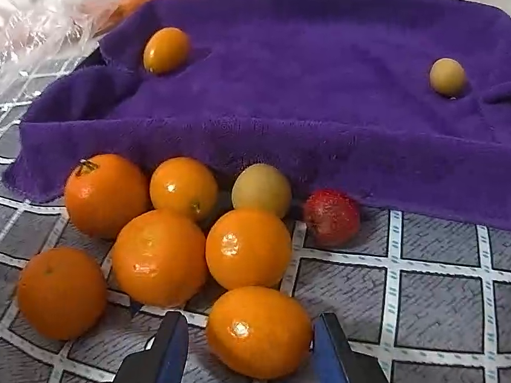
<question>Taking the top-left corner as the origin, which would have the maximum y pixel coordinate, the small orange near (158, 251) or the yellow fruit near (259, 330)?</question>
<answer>the yellow fruit</answer>
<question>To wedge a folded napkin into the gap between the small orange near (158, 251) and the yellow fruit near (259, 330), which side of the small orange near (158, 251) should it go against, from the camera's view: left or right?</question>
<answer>right</answer>
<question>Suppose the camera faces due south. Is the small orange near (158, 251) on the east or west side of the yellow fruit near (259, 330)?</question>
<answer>east</answer>
